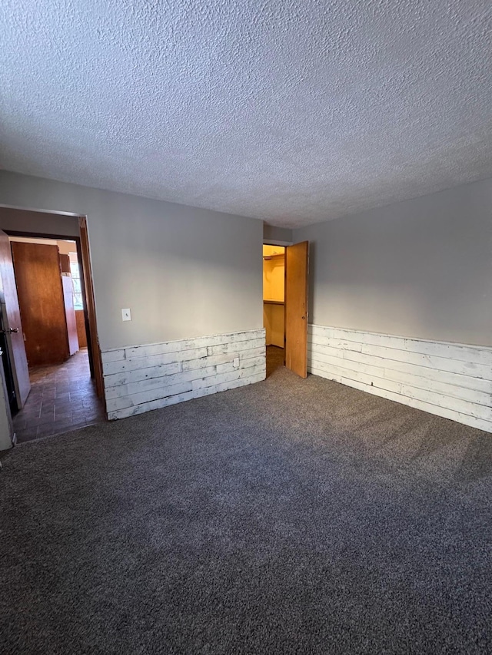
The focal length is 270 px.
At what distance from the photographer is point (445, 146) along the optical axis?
1.87m

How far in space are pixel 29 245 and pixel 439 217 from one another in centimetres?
627

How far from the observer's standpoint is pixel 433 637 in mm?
1067

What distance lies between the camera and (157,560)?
1.39 meters

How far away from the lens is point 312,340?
4.38 m

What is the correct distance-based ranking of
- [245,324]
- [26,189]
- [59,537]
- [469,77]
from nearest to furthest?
[469,77]
[59,537]
[26,189]
[245,324]

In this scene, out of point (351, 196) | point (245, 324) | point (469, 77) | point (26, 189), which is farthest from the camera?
point (245, 324)

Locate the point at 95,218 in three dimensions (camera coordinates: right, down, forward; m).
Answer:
(-1.50, -1.09, 2.66)

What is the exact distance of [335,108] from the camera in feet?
4.80

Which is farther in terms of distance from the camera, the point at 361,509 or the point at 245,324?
the point at 245,324

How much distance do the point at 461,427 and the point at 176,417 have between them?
2.95m

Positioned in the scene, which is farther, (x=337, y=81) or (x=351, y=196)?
(x=351, y=196)

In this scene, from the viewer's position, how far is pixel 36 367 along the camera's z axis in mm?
4922

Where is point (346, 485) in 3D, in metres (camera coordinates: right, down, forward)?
(0.72, 1.13, 1.91)

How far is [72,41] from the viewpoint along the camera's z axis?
41.6 inches

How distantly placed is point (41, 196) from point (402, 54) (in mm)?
2812

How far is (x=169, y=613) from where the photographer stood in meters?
1.16

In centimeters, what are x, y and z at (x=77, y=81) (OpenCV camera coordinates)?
(-79, -116, 126)

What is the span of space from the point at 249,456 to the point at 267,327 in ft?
14.7

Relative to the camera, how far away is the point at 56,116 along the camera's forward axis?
5.00ft

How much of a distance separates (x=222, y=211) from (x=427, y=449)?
11.0 ft

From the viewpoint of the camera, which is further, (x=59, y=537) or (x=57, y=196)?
(x=57, y=196)

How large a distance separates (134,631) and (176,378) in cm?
228
